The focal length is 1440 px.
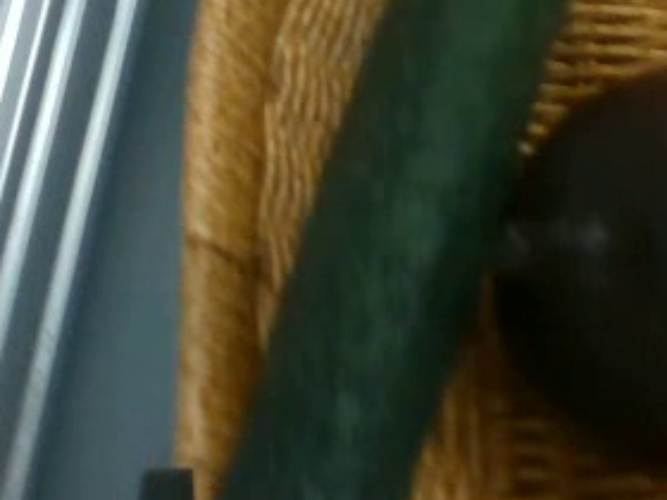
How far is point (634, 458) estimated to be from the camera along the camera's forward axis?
288 millimetres

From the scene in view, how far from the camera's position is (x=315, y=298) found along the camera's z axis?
0.900ft

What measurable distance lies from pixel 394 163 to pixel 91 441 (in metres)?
0.294

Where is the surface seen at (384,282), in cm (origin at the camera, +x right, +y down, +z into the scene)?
(1.0, 0.6, 27.2)

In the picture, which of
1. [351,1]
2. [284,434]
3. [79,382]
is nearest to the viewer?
[284,434]

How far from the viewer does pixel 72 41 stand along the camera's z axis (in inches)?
21.11

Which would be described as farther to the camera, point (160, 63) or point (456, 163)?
point (160, 63)

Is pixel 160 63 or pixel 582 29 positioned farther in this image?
pixel 160 63

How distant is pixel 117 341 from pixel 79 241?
0.042 m

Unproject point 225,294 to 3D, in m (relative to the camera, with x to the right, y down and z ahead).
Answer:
(-0.023, 0.009, 0.302)

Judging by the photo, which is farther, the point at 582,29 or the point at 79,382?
the point at 79,382

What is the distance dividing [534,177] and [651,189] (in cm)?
2.8

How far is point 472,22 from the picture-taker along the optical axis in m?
0.291

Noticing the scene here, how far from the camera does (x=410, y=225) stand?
0.276 metres

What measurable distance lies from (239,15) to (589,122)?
8.2 cm

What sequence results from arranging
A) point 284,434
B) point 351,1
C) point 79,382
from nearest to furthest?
point 284,434 < point 351,1 < point 79,382

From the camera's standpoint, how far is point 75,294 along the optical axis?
0.541 meters

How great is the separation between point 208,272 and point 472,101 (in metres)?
0.065

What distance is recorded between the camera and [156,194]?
1.839 ft

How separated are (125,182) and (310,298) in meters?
0.299

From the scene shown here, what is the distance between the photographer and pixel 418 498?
0.321m

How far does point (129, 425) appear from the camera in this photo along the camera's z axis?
540 mm

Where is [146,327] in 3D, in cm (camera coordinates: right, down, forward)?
(-7.2, 3.0, 54.9)
